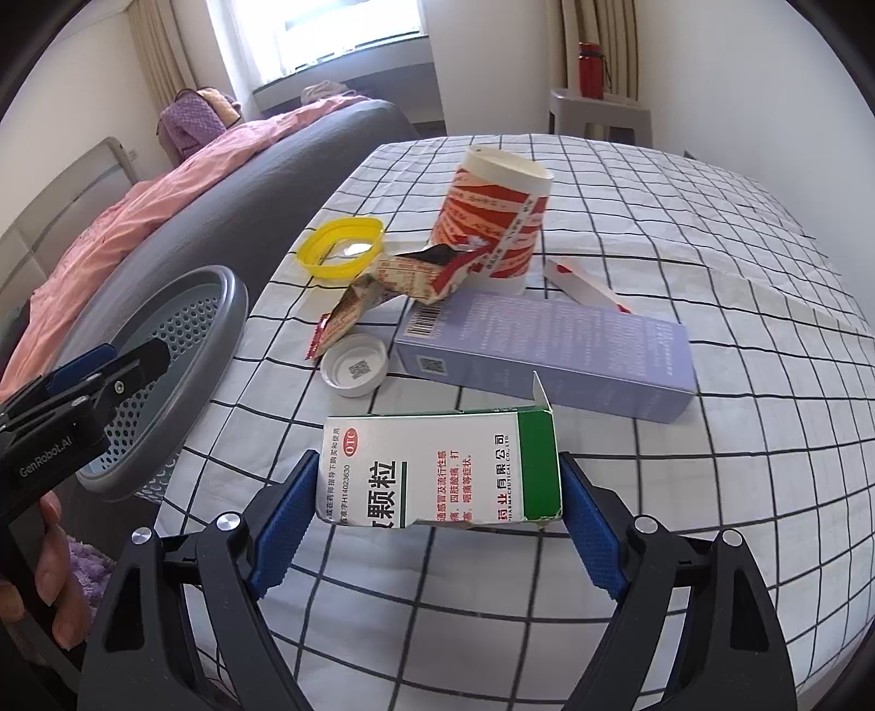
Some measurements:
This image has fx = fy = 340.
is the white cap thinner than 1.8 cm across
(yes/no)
no

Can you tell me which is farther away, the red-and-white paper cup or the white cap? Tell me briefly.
My answer is the white cap.

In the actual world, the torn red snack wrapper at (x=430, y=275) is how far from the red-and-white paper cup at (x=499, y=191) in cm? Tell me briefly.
5.7 cm

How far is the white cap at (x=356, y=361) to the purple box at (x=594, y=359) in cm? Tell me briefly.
Somewhere around 13.4 cm.

